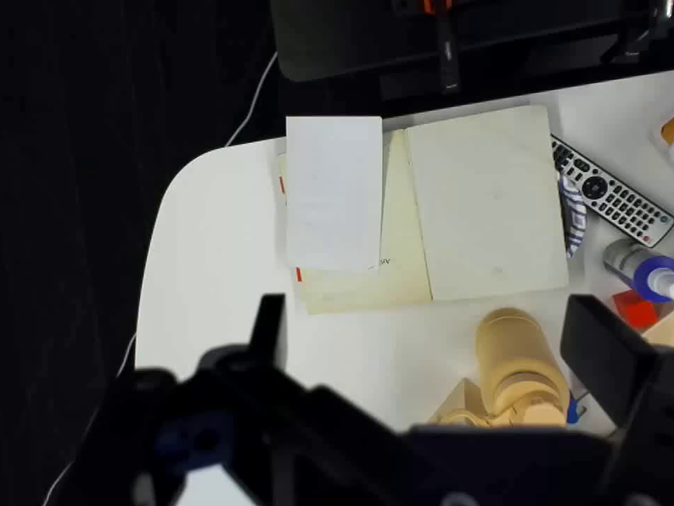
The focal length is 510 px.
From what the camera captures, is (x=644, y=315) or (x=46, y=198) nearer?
(x=644, y=315)

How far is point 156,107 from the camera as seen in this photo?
1549mm

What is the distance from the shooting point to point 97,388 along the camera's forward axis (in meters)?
1.75

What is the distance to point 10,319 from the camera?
1786 millimetres

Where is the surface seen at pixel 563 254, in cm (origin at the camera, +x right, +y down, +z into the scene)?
(29.0, 0.1, 66.6)

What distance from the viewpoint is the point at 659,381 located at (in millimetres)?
106

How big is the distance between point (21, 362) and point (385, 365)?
1.59 metres

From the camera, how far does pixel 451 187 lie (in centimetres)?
68.4

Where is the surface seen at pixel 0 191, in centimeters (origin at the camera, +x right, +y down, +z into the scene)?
(-113.2, -20.6, 171.3)

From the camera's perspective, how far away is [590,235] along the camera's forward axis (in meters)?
0.70

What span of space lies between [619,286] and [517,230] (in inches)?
6.45

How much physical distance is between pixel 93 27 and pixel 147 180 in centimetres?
48.6

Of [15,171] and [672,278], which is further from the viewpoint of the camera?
[15,171]

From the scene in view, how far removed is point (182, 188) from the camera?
2.580ft

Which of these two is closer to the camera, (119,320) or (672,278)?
(672,278)

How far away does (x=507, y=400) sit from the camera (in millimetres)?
523

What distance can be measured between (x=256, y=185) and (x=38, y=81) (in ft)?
4.19

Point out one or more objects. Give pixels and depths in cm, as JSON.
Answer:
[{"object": "remote", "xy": [612, 190], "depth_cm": 66.3}, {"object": "spray bottle", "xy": [646, 268], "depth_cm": 56.9}, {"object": "open book", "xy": [492, 203], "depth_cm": 67.8}, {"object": "yellow bottle", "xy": [512, 351], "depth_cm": 58.3}]
